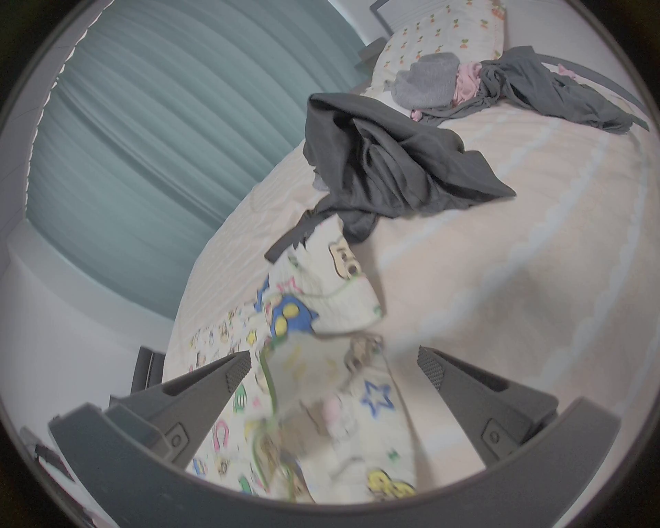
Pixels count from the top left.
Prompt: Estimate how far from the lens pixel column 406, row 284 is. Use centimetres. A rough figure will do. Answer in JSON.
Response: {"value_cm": 15}

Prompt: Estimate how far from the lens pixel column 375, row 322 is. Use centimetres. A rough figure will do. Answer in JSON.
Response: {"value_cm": 15}

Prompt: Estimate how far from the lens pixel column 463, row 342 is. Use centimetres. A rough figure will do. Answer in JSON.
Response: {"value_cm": 10}

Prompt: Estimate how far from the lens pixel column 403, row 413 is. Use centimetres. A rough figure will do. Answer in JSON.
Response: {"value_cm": 10}

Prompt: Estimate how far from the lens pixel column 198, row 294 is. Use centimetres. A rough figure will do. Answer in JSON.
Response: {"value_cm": 61}

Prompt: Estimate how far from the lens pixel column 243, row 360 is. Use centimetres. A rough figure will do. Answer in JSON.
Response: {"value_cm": 8}

